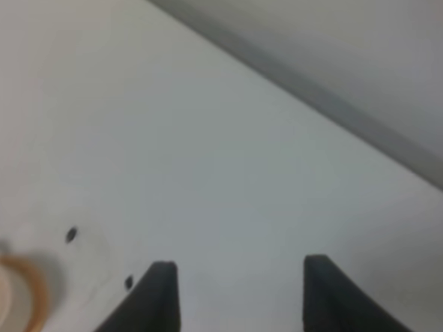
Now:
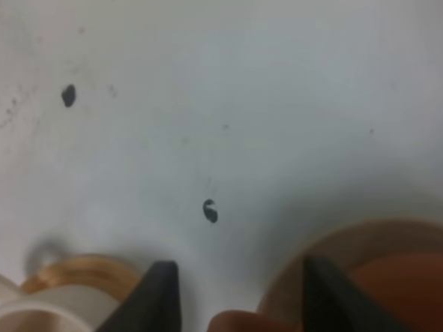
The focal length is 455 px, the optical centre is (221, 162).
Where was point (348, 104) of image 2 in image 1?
[289, 279]
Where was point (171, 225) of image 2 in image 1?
out of view
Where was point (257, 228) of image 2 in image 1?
out of view
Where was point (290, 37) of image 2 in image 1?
[255, 239]
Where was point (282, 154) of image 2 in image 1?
[253, 309]
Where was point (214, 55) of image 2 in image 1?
[212, 250]
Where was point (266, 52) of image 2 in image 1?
[242, 248]
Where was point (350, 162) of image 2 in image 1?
[292, 314]
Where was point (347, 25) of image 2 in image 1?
[286, 233]
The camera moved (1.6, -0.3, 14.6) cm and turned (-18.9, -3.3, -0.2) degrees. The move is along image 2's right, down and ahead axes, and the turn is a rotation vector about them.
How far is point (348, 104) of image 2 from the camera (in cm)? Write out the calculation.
Same point in image 1: (289, 279)
Lens distortion: small
With the camera's turn undone = (289, 279) rotated by (18.9, 3.3, 0.2) degrees = (314, 127)
Shift in x = 314 − 348 = -34 px
Pixels from centre = 314 − 221 = 93 px
Depth = (focal length × move right − pixels from centre × move ahead) / shift = (455 × 1.6 − 93 × 14.6) / (-34) = (728 − 1357.8) / (-34) = -629.8 / (-34) = 18.5 cm
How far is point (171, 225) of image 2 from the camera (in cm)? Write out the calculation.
Same point in image 1: out of view, so can't triangulate
Depth ≈ 18.2 cm
